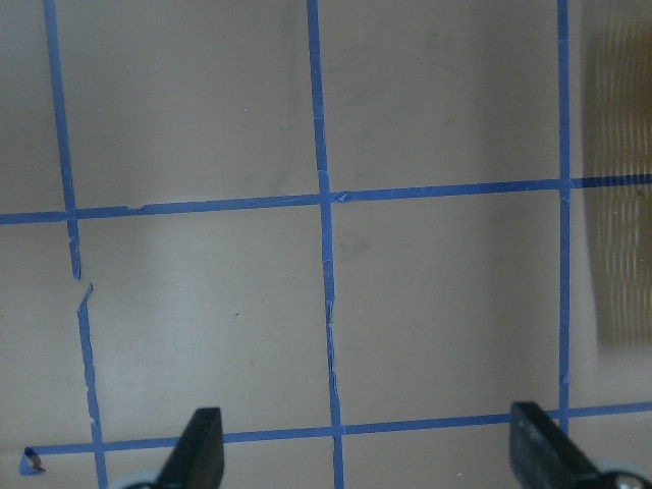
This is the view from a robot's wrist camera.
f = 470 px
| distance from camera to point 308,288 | 19 in |
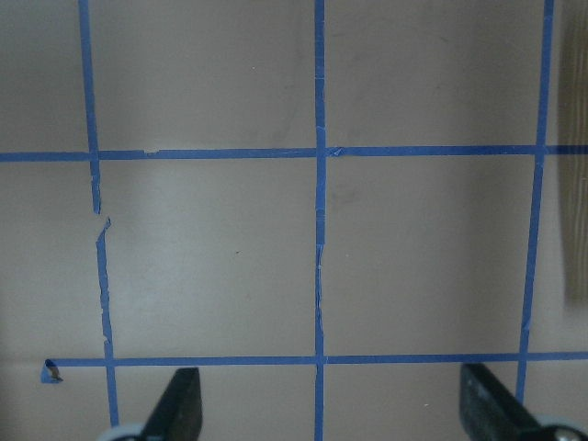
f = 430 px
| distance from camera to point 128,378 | 20 in |
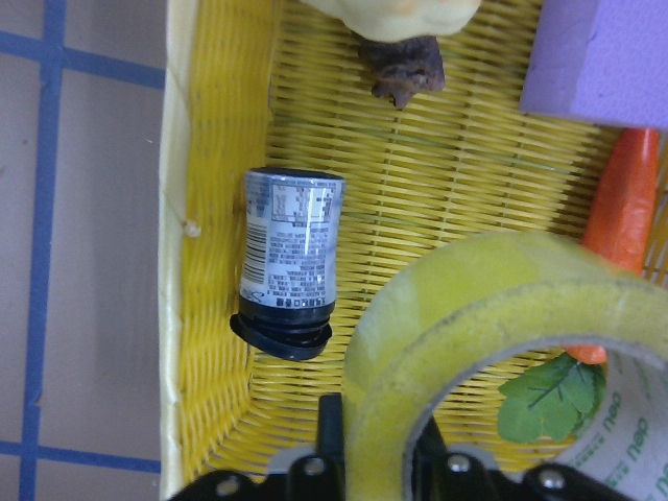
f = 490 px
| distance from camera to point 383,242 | 11 in |
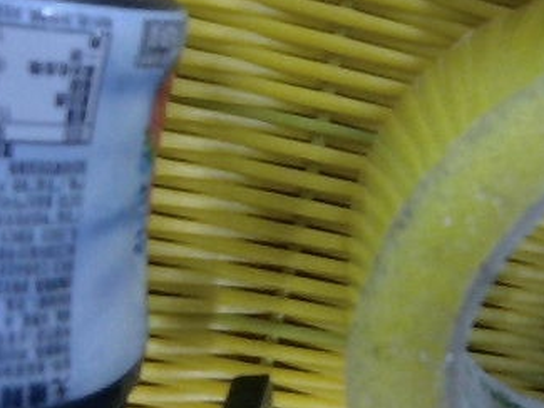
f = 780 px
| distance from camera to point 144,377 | 7 in |
